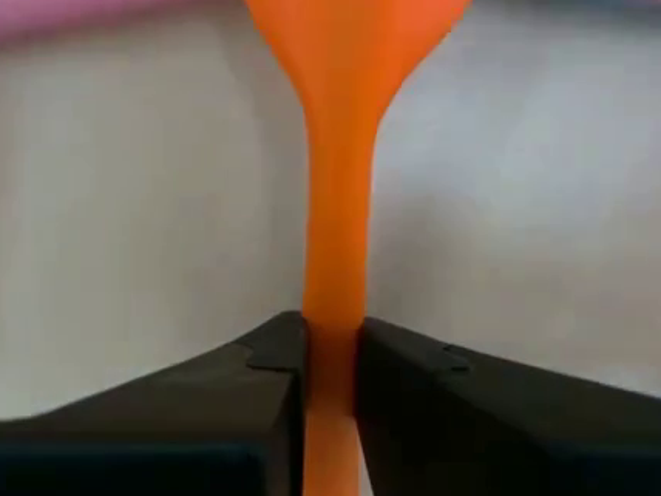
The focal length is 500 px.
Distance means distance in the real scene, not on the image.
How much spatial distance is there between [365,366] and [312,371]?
1.1 centimetres

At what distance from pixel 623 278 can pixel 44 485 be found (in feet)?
0.44

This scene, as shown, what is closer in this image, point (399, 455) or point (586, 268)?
point (399, 455)

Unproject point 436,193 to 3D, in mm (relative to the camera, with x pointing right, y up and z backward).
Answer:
(24, 12, -118)

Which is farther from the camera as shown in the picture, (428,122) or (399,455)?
(428,122)

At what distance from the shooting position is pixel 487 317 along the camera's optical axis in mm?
126

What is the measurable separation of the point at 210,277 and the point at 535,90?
0.275 feet

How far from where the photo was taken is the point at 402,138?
0.11m

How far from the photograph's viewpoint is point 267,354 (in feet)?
0.23

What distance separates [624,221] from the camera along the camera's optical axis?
0.13 meters

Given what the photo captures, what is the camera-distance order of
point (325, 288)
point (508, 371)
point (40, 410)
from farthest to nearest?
point (40, 410), point (325, 288), point (508, 371)

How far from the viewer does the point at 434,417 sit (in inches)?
2.42

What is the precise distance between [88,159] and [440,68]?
0.260ft

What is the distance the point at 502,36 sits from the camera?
0.371ft

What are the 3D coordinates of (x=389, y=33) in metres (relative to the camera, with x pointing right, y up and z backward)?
(0.010, 0.038, -0.090)

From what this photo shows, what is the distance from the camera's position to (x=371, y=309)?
4.78 inches

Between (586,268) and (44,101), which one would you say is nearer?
(44,101)

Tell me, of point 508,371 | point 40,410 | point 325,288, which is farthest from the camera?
point 40,410

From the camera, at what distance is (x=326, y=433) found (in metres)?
0.10

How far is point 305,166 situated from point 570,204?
2.49 inches

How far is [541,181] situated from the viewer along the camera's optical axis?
12.1 cm

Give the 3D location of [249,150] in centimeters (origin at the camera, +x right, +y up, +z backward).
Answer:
(-1.8, 2.1, -11.0)

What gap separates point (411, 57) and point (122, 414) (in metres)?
0.08
